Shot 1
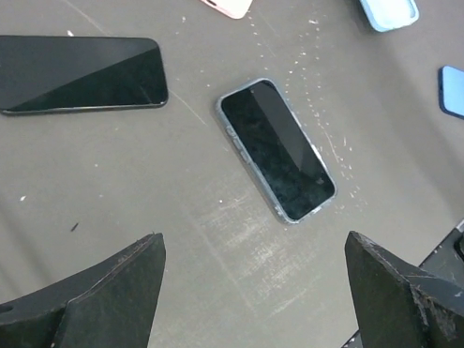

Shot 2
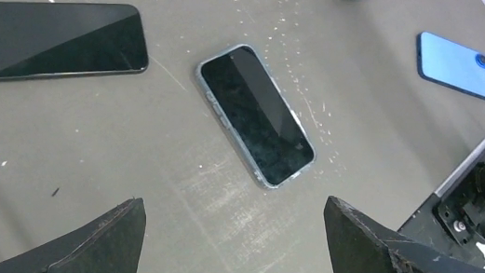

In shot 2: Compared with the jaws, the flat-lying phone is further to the left in the image.
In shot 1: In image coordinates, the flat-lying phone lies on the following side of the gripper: left.
